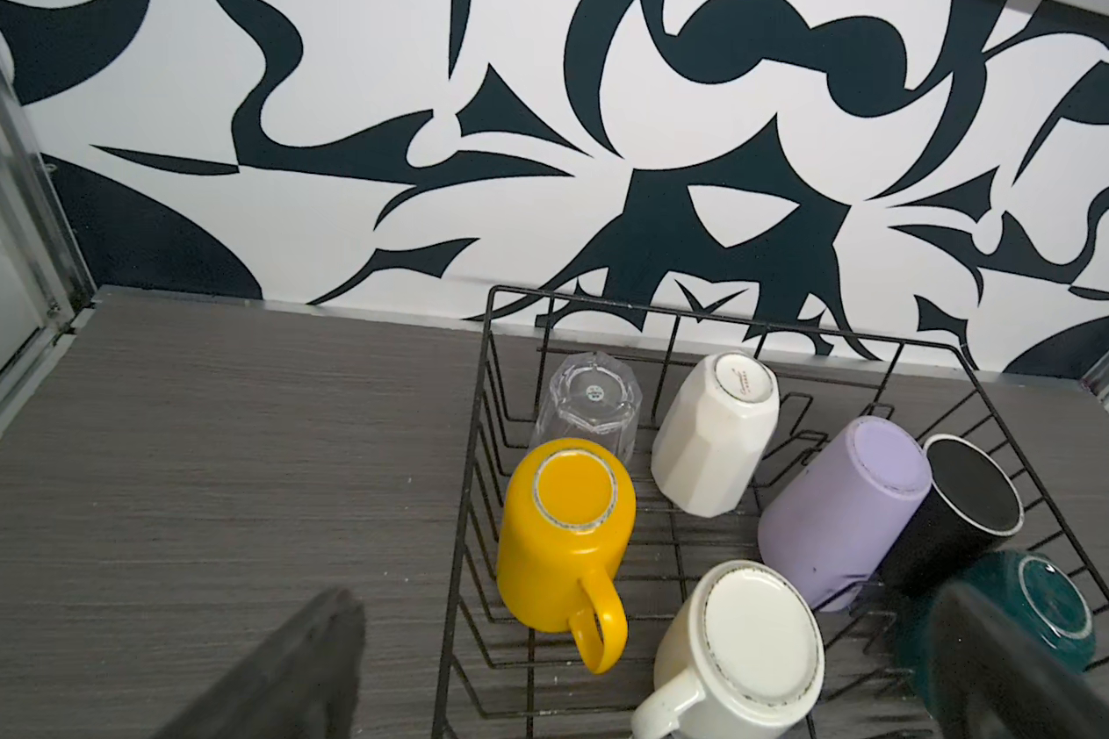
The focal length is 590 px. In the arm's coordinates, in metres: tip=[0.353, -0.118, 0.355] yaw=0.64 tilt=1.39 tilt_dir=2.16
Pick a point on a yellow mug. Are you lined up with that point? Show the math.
Yellow mug: at (568, 511)
Spot straight below the gripper: below the image
Offset right in the image ~ 0.014 m
Offset up in the image ~ 0.151 m
Image right, in the arm's axes = (cos(yaw), sin(yaw)) = (cos(0.64), sin(0.64)) = (0.802, 0.597)
Image up, in the arm's axes = (-sin(yaw), cos(yaw)) = (-0.597, 0.802)
Move = offset right * image right + offset up * image up = 0.014 * (0.802, 0.597) + 0.151 * (-0.597, 0.802) = (-0.079, 0.129) m
Goal = tip + move = (0.353, -0.118) + (-0.079, 0.129) = (0.274, 0.011) m
Distance to move = sqrt((-0.079)**2 + 0.129**2) = 0.151 m
Lined up (within 0.02 m)? 0.151 >= 0.02, so no
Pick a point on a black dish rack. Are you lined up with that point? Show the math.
Black dish rack: at (533, 722)
Spot straight below the gripper: below the image
Offset right in the image ~ 0.020 m
Offset up in the image ~ 0.092 m
Image right, in the arm's axes = (cos(yaw), sin(yaw)) = (cos(0.64), sin(0.64)) = (0.802, 0.597)
Image up, in the arm's axes = (-sin(yaw), cos(yaw)) = (-0.597, 0.802)
Move = offset right * image right + offset up * image up = 0.020 * (0.802, 0.597) + 0.092 * (-0.597, 0.802) = (-0.039, 0.086) m
Goal = tip + move = (0.353, -0.118) + (-0.039, 0.086) = (0.314, -0.032) m
Distance to move = sqrt((-0.039)**2 + 0.086**2) = 0.094 m
Lined up (within 0.02 m)? 0.094 >= 0.02, so no
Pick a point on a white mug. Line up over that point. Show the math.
White mug: at (738, 664)
Spot straight below the gripper: below the image
Offset right in the image ~ 0.116 m
Offset up in the image ~ 0.093 m
Image right, in the arm's axes = (cos(yaw), sin(yaw)) = (cos(0.64), sin(0.64)) = (0.802, 0.597)
Image up, in the arm's axes = (-sin(yaw), cos(yaw)) = (-0.597, 0.802)
Move = offset right * image right + offset up * image up = 0.116 * (0.802, 0.597) + 0.093 * (-0.597, 0.802) = (0.038, 0.144) m
Goal = tip + move = (0.353, -0.118) + (0.038, 0.144) = (0.391, 0.026) m
Distance to move = sqrt(0.038**2 + 0.144**2) = 0.149 m
Already lined up (within 0.02 m)? 0.149 >= 0.02, so no
